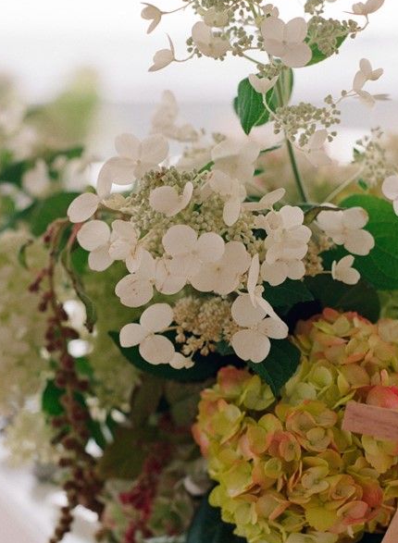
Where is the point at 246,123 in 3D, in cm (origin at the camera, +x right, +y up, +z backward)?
(3, 8, -59)

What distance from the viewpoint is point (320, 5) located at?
55 centimetres

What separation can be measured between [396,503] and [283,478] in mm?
68

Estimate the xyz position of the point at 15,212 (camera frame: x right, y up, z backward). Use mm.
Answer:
(-181, 58, -1040)

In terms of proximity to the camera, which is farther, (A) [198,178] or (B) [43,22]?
(B) [43,22]

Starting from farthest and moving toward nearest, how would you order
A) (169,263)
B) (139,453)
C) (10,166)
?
(10,166) > (139,453) > (169,263)

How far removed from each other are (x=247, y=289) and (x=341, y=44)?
0.15m

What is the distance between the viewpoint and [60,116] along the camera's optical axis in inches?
71.3

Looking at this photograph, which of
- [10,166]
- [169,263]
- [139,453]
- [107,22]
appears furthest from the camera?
[107,22]

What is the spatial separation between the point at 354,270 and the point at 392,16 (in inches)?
31.2

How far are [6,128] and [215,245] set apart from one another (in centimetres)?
64

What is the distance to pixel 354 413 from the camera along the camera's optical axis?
49 centimetres

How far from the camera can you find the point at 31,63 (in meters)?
3.09

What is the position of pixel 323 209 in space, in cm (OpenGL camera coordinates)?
(7, 3, -60)

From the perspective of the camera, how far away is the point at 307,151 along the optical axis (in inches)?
22.6

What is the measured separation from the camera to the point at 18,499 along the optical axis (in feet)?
3.13

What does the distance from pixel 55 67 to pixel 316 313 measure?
8.11 feet

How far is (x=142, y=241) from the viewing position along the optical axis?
530mm

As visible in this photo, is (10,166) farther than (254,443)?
Yes

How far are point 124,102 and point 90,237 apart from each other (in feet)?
7.96

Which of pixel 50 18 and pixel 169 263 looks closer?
pixel 169 263

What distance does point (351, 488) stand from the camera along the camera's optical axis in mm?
570

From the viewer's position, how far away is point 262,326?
1.77 ft
